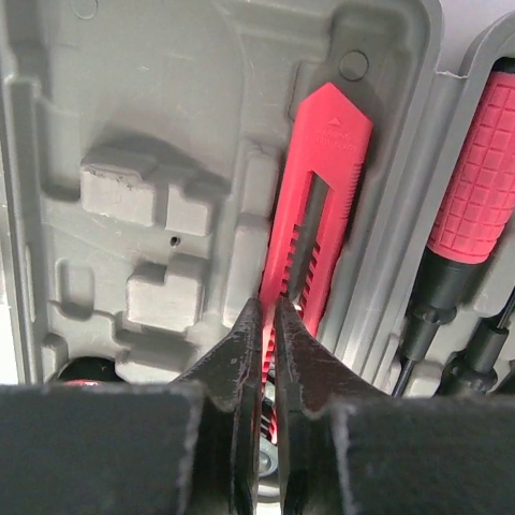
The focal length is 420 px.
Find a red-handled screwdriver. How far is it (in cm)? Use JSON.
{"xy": [502, 144], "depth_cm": 10.9}
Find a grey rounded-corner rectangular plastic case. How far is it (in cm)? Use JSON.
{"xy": [143, 113], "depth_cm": 13.5}
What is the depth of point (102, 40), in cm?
12.7
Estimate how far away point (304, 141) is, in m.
0.123
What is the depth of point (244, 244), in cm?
14.0
